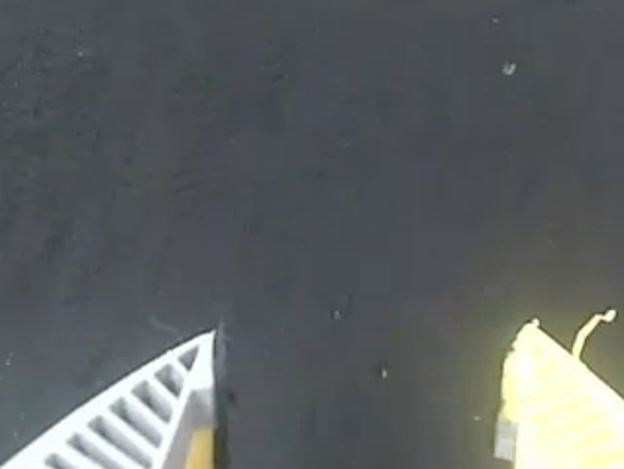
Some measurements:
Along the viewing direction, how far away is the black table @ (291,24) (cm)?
26.4 centimetres.

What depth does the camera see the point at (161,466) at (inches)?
3.7 inches.

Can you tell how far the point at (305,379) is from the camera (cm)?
20.5 centimetres.

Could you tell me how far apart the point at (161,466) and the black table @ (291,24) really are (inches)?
7.5 inches.

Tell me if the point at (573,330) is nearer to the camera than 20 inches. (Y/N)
Y.

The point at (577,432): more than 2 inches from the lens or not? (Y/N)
Y.

